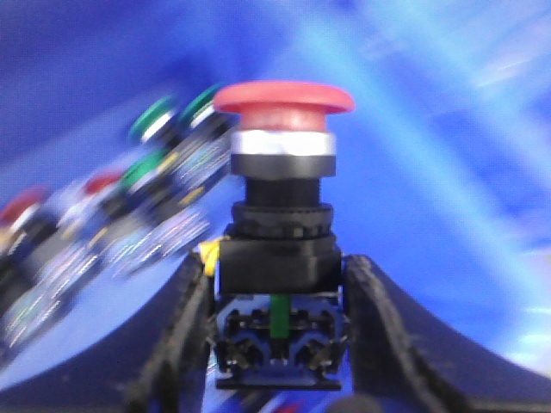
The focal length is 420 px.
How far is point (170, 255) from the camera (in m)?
0.327
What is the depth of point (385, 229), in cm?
25.0
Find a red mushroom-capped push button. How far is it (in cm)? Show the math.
Location: (294, 107)
Edge pixels: (213, 103), (353, 108)
Size in pixels = √((353 − 213)² + (108 − 103)²) = 140 px
Physical size ≈ 3.7 cm
Depth = focal length × physical size ÷ size in pixels = 420 × 3.7 ÷ 140 = 11.1 cm
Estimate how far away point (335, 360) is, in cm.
10.7
